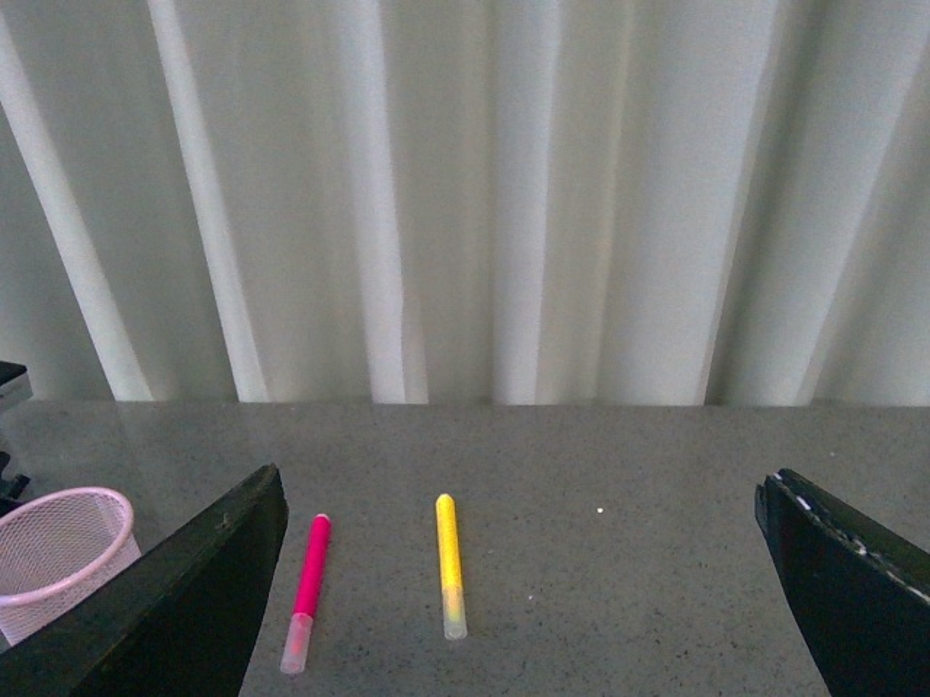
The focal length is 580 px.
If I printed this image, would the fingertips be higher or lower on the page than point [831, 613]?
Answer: Higher.
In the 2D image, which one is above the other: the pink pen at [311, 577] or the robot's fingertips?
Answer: The robot's fingertips.
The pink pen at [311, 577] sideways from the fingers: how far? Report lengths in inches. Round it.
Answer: Left by 5 in.
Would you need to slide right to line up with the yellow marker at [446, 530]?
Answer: No.
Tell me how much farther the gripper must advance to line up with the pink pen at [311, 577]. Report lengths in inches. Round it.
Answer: 8 in.
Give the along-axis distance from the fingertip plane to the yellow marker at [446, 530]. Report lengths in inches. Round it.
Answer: 10 in.
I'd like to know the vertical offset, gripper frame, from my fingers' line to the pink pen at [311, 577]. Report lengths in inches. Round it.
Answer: Down by 11 in.
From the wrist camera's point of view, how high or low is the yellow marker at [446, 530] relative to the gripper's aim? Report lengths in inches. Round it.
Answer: Down by 11 in.
